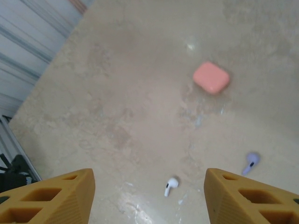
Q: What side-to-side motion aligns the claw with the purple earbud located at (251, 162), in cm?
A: It's 14.1 cm right.
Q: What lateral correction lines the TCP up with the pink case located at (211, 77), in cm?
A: My estimate is 10.4 cm right.
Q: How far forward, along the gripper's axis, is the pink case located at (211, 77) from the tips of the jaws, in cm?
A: The pink case located at (211, 77): 24.0 cm.
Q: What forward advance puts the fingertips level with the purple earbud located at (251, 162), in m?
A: Close to 0.129 m.
